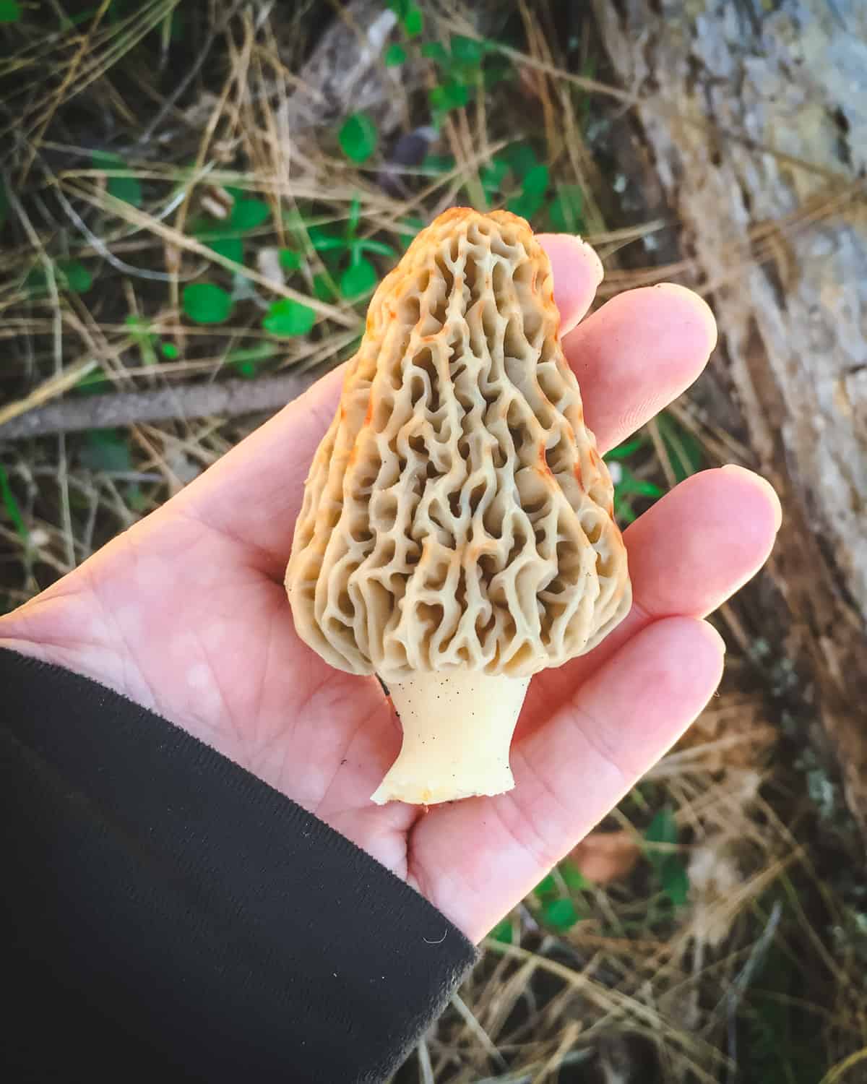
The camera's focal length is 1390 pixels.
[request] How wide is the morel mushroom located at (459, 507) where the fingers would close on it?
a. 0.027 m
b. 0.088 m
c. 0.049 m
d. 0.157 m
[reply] c
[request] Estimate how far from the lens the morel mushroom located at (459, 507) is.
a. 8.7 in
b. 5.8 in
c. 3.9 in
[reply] a
